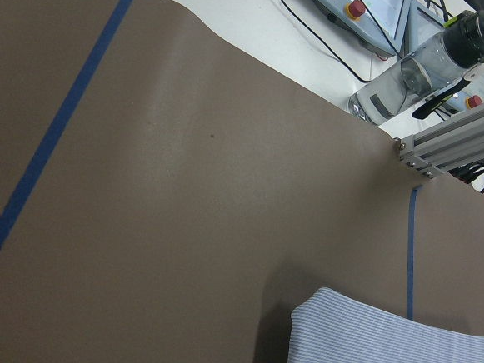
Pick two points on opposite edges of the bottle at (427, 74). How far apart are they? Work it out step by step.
Actual span ≈ 6.4 cm
Edges: (413, 53), (438, 90)
Span in the image = sqrt((438 - 413)^2 + (90 - 53)^2) = 45 px
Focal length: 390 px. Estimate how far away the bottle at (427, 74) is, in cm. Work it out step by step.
Distance from the camera = focal length * actual span / span in the image = 390 * 6.4 / 45 = 55.5 cm
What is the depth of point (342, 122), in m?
0.477
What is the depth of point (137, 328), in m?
0.283
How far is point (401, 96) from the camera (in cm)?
58.5
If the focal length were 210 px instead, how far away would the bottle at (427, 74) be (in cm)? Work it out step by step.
Distance from the camera = focal length * actual span / span in the image = 210 * 6.4 / 45 = 29.9 cm
